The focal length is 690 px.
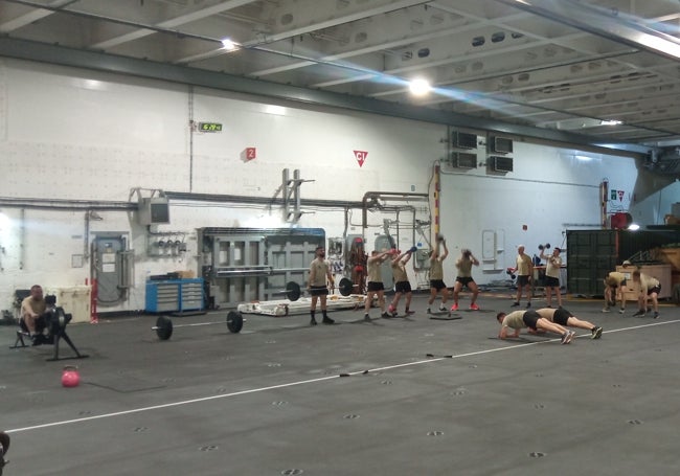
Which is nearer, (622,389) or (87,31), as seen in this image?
(622,389)

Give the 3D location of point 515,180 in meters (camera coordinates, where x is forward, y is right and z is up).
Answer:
(24.12, 6.12, 2.01)

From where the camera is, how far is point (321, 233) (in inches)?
728

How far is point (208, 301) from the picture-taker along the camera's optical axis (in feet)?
53.4

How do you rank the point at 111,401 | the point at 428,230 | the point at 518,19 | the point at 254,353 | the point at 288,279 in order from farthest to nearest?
the point at 428,230 → the point at 288,279 → the point at 518,19 → the point at 254,353 → the point at 111,401

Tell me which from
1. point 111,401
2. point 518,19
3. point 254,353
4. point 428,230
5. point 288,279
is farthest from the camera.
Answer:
point 428,230

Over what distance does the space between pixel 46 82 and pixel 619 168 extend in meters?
23.2

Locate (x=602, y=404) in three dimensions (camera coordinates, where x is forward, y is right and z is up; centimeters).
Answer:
(656, 249, -158)

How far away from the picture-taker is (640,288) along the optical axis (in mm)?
14719

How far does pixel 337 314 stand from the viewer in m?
15.6

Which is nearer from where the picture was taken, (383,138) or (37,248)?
(37,248)

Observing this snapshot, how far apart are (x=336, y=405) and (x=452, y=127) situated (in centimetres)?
1682

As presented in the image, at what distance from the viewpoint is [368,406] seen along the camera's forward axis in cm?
657

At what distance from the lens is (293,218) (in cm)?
1800

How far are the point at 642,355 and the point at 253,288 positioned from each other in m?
10.1

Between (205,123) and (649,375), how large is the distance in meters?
11.5

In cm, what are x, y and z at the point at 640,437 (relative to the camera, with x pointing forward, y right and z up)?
(539, 235, -156)

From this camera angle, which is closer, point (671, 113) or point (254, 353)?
point (254, 353)

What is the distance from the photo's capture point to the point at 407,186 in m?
20.9

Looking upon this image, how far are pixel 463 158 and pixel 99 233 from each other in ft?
39.5

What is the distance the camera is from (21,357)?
970cm

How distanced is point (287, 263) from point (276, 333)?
18.2 ft

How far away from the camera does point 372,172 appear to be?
1997 cm
